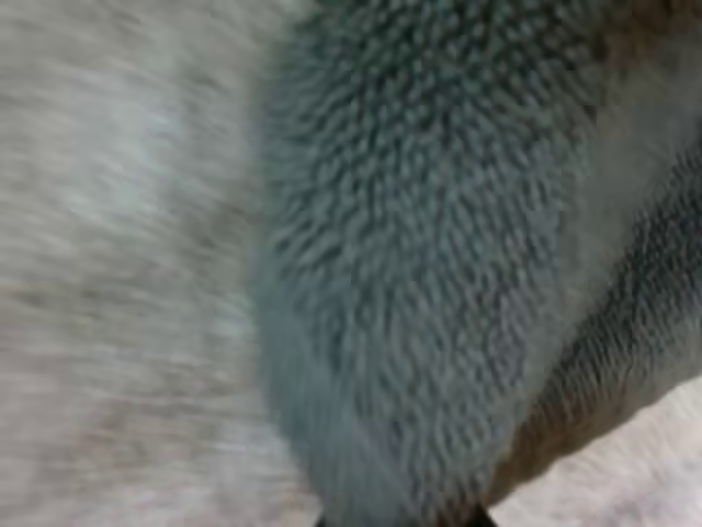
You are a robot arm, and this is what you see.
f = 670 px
[request] How far away from the viewer does the towel at [439, 254] sit (cm)?
[reply] 11.1 cm.
[request] How far away from the viewer does the surface at [308, 249] sit (cm)?
[reply] 10.4 cm.
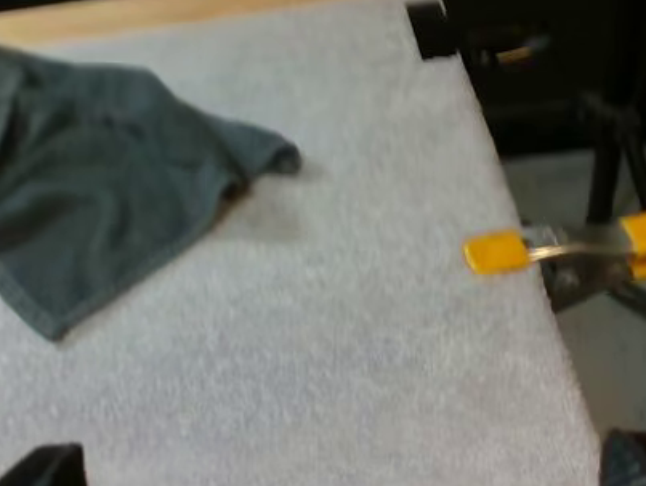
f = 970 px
[request] How far away from the viewer does the surface at [80, 52] sit (cm)?
[reply] 74.8 cm.
[request] How far away from the viewer does the orange clamp at [592, 244] sit (cm)?
[reply] 59.2 cm.
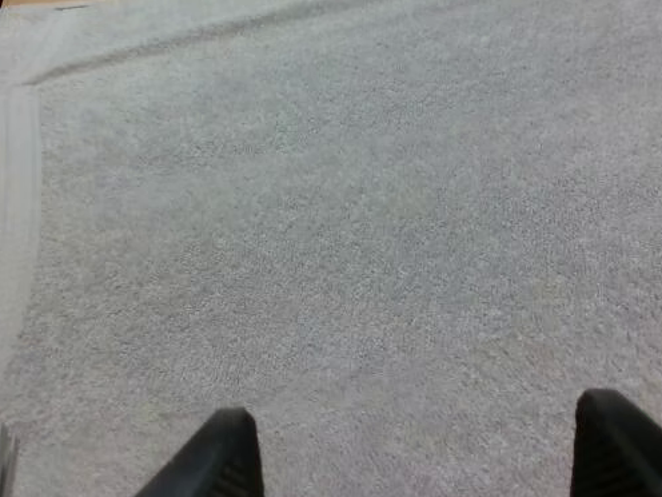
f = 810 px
[request] How far away from the viewer does the surface at [586, 267] sit (cm)?
[reply] 33.1 cm.
[request] How far away from the viewer does the surface at [394, 66] sit (cm)?
[reply] 43.1 cm.
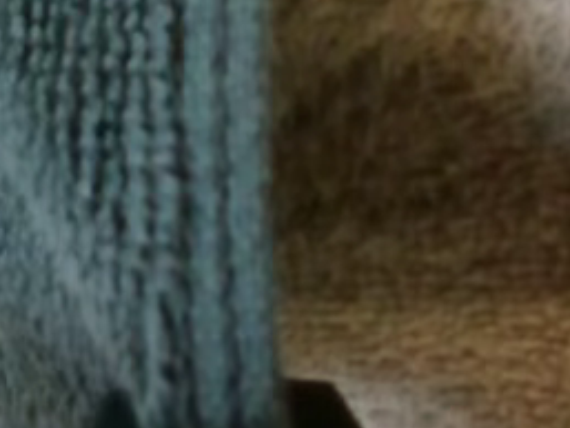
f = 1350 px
[request] How far away from the viewer does the surface at [358, 196] sit (cm)?
[reply] 16.0 cm.
[request] How far away from the viewer does the surface at [293, 300] sit (cm)?
[reply] 16.7 cm.
